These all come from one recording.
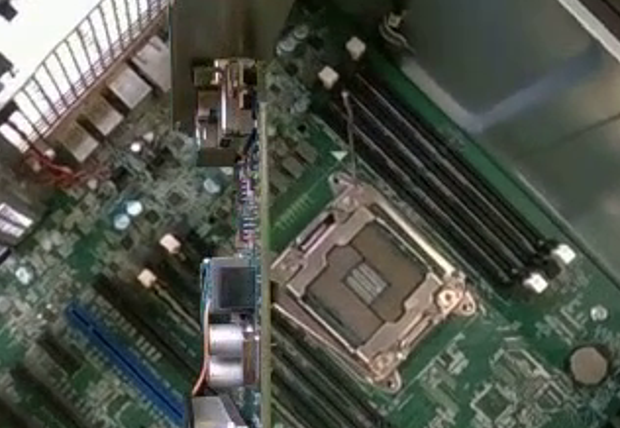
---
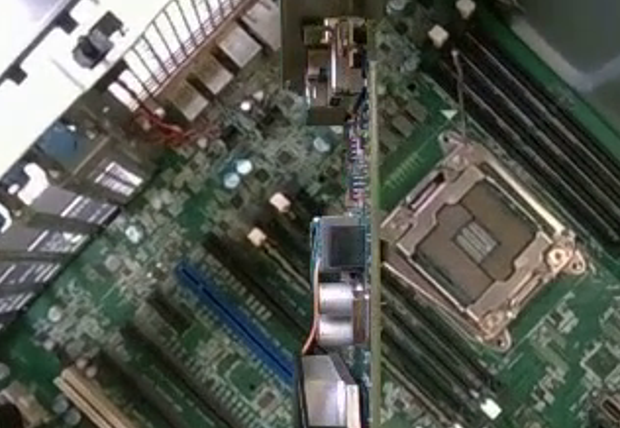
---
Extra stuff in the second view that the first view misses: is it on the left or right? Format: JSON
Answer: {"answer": "left"}
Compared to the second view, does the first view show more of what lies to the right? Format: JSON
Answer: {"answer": "yes"}
